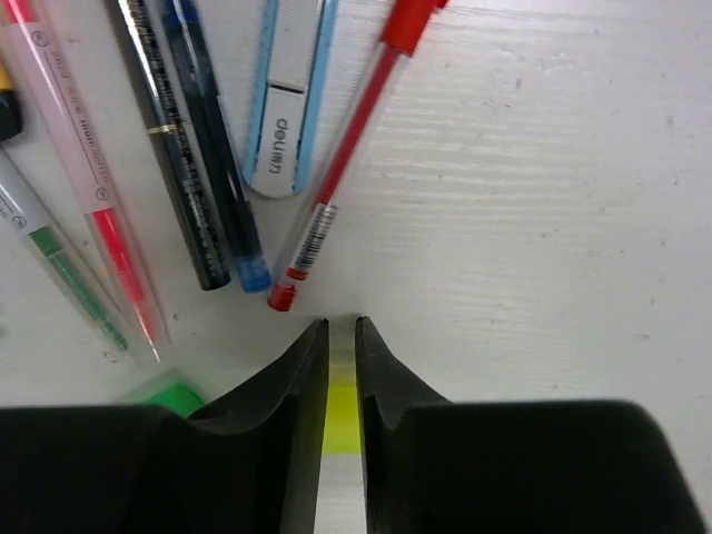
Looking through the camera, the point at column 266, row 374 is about 0.096 m away.
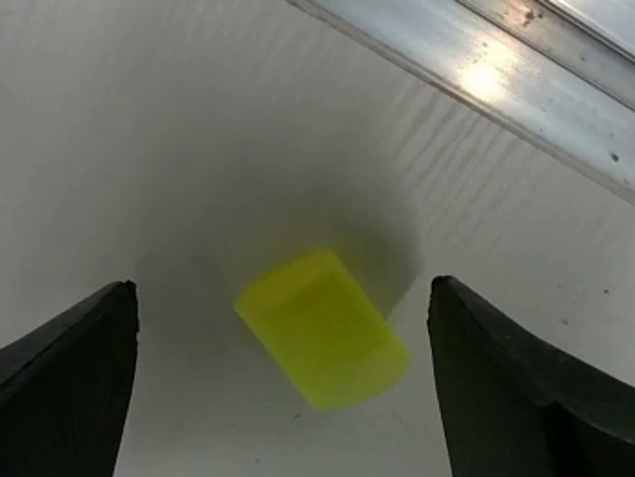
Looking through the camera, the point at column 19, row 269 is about 0.156 m away.
